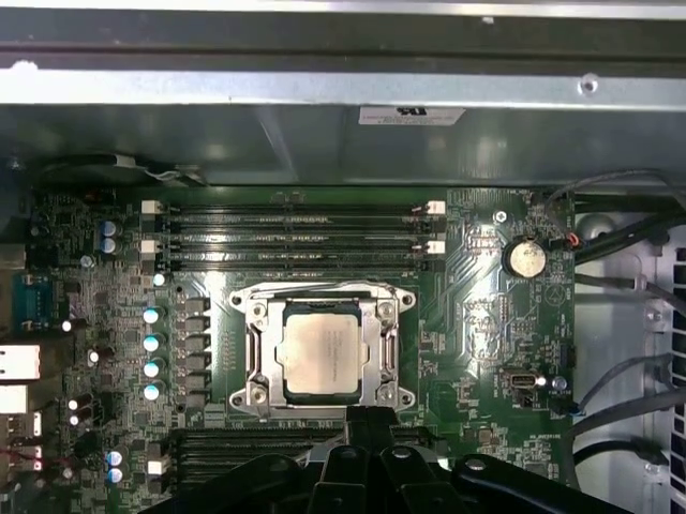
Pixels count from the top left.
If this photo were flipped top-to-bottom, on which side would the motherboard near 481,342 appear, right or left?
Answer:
right
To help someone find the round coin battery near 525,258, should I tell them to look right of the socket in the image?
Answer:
yes
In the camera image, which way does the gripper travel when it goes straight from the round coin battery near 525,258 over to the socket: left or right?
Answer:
left
